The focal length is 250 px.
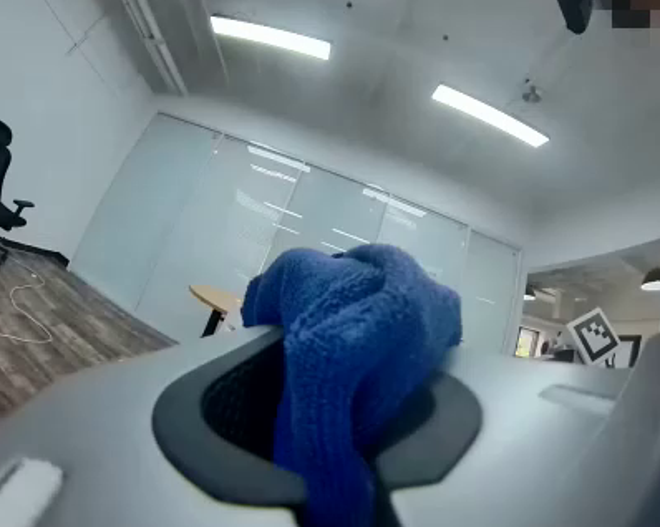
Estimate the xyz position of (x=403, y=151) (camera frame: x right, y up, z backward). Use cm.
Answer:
(97.7, 139.8, -292.8)

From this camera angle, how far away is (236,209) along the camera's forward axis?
2.580 m

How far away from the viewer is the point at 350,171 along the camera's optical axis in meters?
2.791

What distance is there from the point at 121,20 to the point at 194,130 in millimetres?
1639

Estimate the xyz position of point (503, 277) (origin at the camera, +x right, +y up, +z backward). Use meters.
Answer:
(2.258, -0.276, -3.027)

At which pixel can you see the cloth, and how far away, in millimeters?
[359, 363], 72 millimeters

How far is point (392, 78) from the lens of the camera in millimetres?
2445

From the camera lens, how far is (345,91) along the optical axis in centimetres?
282.2

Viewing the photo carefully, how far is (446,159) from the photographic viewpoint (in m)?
3.009

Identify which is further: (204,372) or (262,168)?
(262,168)

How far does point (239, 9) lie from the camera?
186.5cm

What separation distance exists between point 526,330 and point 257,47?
5138 millimetres

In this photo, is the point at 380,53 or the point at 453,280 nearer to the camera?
the point at 380,53

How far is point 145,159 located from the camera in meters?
2.439

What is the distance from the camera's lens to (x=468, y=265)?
2.948 meters

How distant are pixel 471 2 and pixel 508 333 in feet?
12.327

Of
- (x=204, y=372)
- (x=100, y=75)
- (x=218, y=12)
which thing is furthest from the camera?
(x=218, y=12)

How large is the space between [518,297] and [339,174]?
2868 millimetres
